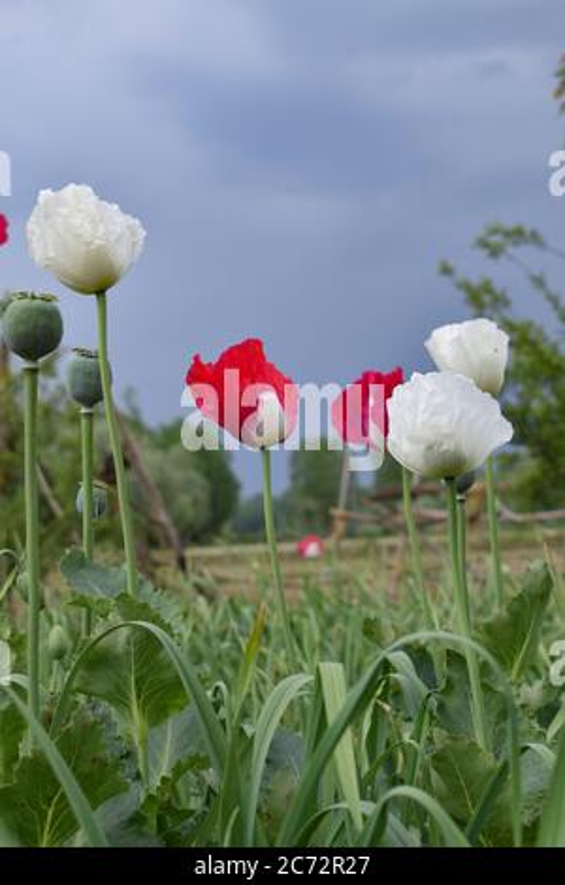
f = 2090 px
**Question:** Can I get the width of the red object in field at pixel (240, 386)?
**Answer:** about 0.3 ft

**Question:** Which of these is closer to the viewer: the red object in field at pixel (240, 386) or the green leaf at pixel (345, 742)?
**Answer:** the green leaf

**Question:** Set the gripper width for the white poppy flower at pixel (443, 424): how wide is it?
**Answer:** about 0.3 ft

